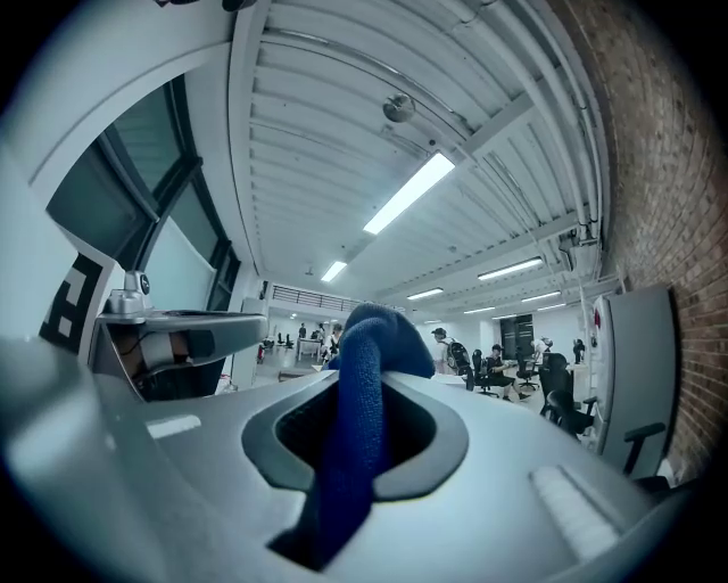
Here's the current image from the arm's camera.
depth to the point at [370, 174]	1.53 m
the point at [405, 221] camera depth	2.19 m
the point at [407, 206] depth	1.47 m
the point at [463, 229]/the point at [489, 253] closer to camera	The point at [463, 229]
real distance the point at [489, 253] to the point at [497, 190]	1.37 m
